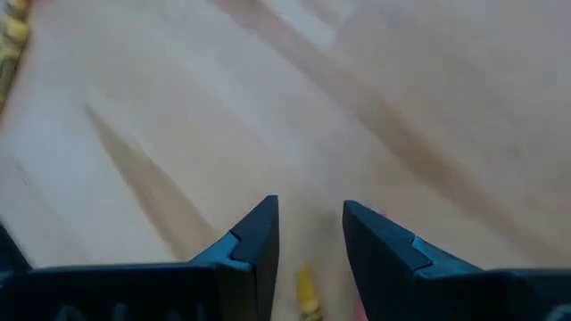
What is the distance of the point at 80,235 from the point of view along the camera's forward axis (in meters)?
0.18

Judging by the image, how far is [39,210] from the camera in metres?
0.19

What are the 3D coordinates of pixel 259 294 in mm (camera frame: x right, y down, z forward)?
(-7, 31, 66)

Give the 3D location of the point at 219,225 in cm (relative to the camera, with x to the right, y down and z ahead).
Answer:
(-3.4, 3.1, 13.9)

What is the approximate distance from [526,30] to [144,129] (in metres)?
0.17

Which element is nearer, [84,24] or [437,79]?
[437,79]

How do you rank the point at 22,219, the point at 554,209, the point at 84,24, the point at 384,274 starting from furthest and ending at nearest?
the point at 22,219, the point at 84,24, the point at 554,209, the point at 384,274

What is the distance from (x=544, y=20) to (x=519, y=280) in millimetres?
92

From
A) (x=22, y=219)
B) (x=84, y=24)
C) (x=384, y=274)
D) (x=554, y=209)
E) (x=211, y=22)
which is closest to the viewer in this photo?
(x=384, y=274)

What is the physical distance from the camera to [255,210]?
0.297 feet

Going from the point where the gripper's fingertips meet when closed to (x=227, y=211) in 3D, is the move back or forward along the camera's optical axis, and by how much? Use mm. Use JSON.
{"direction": "forward", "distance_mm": 28}

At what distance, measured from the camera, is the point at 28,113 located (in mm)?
185

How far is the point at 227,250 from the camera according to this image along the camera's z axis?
0.216 feet

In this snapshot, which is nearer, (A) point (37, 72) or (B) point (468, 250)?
(B) point (468, 250)

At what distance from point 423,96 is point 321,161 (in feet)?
0.15

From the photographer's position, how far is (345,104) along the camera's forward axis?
0.11 metres

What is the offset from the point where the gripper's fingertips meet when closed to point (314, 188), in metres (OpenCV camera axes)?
(0.000, -0.007, 0.011)

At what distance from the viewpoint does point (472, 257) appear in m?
0.10

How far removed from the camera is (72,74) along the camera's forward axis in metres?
0.17

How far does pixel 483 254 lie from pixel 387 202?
0.04m

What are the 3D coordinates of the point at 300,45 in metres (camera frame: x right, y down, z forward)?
(0.004, -0.047, 0.117)

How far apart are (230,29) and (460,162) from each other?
0.352 ft

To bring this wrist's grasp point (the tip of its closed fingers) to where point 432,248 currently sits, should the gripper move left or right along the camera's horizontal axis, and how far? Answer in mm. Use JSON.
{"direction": "right", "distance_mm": 24}

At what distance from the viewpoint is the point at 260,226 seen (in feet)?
0.26

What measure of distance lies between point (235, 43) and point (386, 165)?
83 millimetres

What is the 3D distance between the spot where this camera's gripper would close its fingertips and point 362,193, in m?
0.02

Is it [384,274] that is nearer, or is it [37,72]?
[384,274]
